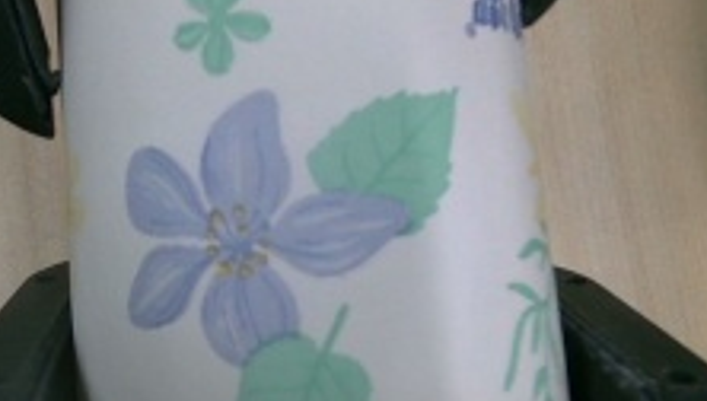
closer to camera (pixel (536, 33) vs pixel (49, 90)) = Pixel (49, 90)
closer to camera (pixel (14, 106) vs pixel (635, 65)) = Pixel (14, 106)
closer to camera (pixel (62, 182) vs pixel (154, 323)) = Pixel (154, 323)
range to pixel (20, 7) = 7 centimetres
real distance pixel (635, 65) to pixel (154, 323) = 15 centimetres
